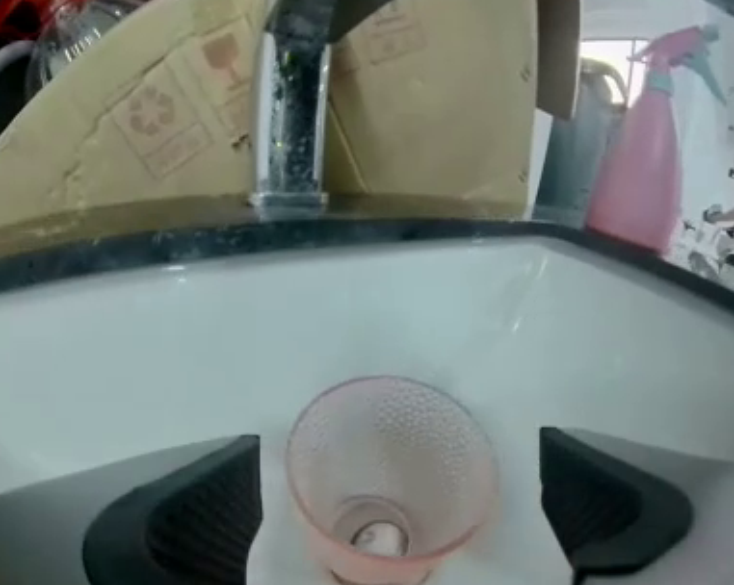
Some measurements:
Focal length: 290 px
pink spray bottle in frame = yes
